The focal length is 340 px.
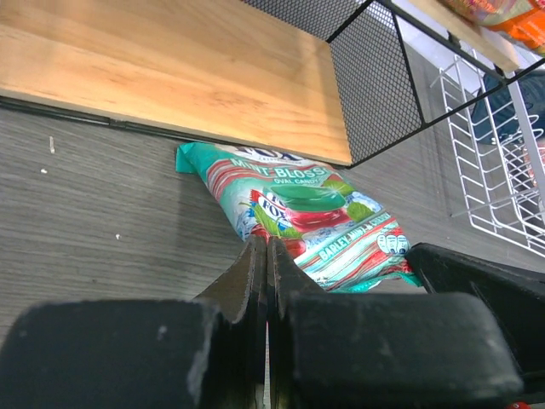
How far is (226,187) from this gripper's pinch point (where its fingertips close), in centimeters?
6.0

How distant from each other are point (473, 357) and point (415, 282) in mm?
188

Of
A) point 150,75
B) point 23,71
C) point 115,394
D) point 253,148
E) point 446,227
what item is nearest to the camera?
point 115,394

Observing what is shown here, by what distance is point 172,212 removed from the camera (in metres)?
0.227

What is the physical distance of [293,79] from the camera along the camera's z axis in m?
0.318

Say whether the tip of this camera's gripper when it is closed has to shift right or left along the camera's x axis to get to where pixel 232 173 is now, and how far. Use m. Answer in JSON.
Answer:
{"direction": "left", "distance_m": 0.022}

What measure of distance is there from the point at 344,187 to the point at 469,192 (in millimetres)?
374

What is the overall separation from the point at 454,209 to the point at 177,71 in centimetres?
40.4

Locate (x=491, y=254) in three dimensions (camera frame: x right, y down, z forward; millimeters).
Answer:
(322, 71, 488)

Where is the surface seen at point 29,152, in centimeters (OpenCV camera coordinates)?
(-13.9, -3.1, 18.9)

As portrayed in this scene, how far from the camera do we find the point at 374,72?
323 mm

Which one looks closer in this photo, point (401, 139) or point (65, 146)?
point (65, 146)

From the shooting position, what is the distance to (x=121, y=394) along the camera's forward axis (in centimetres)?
2.8

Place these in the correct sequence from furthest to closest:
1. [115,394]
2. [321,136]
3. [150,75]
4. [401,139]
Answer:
[321,136], [401,139], [150,75], [115,394]

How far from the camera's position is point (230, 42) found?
28.5cm

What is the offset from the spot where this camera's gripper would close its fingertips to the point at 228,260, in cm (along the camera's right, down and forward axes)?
(-2.9, 2.1, 9.1)

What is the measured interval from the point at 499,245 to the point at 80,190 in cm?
56.6

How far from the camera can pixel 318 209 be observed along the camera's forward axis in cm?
20.0

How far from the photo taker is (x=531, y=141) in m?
0.378

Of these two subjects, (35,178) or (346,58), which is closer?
(35,178)

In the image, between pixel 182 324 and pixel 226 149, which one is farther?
pixel 226 149

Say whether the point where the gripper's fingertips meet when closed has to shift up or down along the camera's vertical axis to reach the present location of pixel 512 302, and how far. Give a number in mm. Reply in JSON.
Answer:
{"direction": "down", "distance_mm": 32}

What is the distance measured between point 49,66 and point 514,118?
2.026 ft

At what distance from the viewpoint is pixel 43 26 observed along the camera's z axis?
0.199m

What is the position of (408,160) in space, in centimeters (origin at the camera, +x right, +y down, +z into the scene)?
(17.5, -5.9, 43.2)

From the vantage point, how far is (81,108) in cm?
20.1

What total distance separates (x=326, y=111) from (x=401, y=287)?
196 mm
